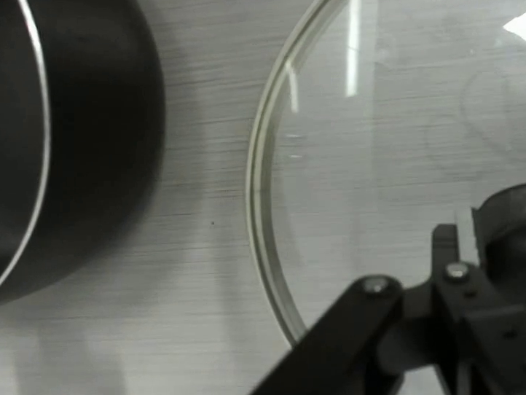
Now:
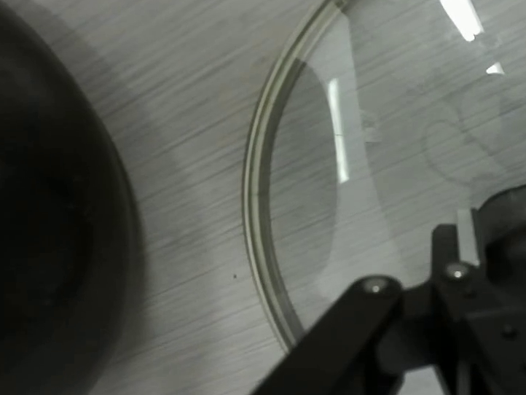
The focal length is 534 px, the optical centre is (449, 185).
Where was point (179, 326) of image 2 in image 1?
[158, 244]
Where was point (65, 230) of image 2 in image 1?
[126, 158]
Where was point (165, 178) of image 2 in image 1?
[192, 140]
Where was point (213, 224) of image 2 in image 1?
[213, 182]
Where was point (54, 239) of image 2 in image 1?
[119, 162]
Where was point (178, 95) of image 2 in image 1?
[224, 90]
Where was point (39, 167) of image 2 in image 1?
[128, 114]
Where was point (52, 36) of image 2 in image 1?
[153, 20]
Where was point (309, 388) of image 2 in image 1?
on the gripper
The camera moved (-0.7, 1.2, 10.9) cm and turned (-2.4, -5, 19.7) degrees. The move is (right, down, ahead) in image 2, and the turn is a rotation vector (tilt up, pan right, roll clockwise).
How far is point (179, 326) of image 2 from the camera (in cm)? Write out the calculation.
In image 1: (158, 244)
Lens distortion: small
Corrected for the turn = (158, 244) rotated by (2.4, 5, -19.7) degrees = (248, 302)
Shift in x = 248 - 179 = 69 px
Pixels from centre = 248 - 449 = -201 px
Depth = (focal length × move right - pixels from centre × move ahead) / shift = (534 × (-0.7) - (-201) × 10.9) / 69 = (-373.8 - (-2190.9)) / 69 = 1817.1 / 69 = 26.3 cm
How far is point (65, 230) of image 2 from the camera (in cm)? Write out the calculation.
In image 1: (126, 158)
Lens distortion: small
Corrected for the turn = (126, 158) rotated by (2.4, 5, -19.7) degrees = (192, 235)
Shift in x = 192 - 65 = 127 px
Pixels from centre = 192 - 449 = -257 px
Depth = (focal length × move right - pixels from centre × move ahead) / shift = (534 × (-0.7) - (-257) × 10.9) / 127 = (-373.8 - (-2801.3)) / 127 = 2427.5 / 127 = 19.1 cm
